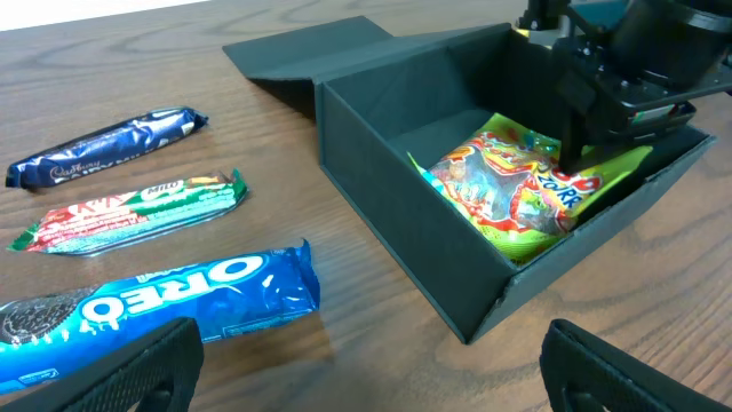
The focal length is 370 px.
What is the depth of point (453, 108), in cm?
35.6
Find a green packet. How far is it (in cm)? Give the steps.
Location: (110, 222)
Edges: (121, 194), (134, 242)
Span in the image = √((134 − 121)² + (242 − 194)²) = 50 px
True span ≈ 3.3 cm
Distance from the camera = focal length × true span / span in the image = 370 × 3.3 / 50 = 24.4 cm
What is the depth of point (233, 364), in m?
0.206
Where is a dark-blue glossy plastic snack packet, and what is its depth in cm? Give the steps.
Location: (126, 141)
Edges: (99, 131), (112, 165)
Span in the image = √((112 − 99)² + (165 − 131)²) = 36 px
True span ≈ 2.7 cm
Distance from the camera = focal length × true span / span in the image = 370 × 2.7 / 36 = 27.8 cm
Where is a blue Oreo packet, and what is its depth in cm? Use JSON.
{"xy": [245, 292], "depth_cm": 19.7}
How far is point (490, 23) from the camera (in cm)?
52.9
